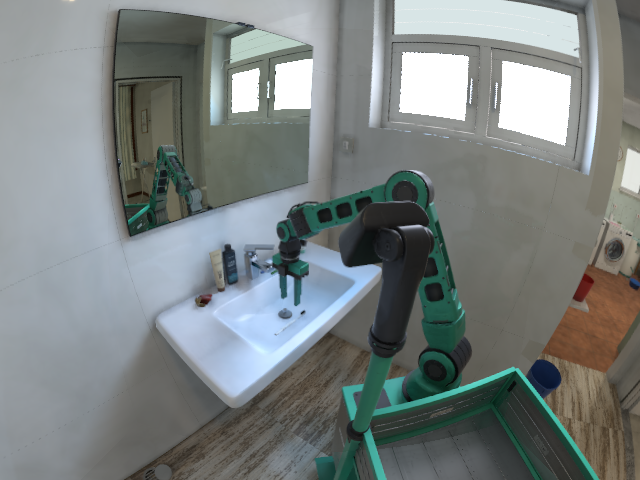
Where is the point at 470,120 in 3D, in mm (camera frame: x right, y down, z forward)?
(767, -609, 1136)

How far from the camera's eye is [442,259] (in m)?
0.565

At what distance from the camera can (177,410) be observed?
1.031m

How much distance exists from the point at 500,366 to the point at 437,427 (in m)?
1.078

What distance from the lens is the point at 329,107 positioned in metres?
1.367

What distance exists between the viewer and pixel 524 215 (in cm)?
99.4

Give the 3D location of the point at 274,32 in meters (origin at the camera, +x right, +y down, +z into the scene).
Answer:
(-0.194, -0.886, 0.905)

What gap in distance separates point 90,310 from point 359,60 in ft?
5.374

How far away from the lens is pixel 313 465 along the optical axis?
3.497 ft

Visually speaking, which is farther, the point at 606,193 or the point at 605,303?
the point at 605,303

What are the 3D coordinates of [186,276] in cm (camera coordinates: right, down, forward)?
(-51.7, 14.1, 95.3)

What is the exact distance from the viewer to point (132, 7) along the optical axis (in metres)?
0.446

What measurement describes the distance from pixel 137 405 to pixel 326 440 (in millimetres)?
995

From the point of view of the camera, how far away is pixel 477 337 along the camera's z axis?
1309 millimetres

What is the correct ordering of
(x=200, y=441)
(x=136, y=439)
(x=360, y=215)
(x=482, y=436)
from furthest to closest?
(x=200, y=441)
(x=136, y=439)
(x=482, y=436)
(x=360, y=215)

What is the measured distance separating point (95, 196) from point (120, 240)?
0.168 m

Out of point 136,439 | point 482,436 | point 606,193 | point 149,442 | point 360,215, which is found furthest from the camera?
point 149,442

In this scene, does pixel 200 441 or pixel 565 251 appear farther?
pixel 200 441

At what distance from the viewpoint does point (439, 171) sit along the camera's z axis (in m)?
1.191

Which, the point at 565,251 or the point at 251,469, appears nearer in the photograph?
the point at 565,251

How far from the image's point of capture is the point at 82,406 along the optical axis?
606mm

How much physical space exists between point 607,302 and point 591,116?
341.5 cm

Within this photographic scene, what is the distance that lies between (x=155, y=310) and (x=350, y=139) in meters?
1.259
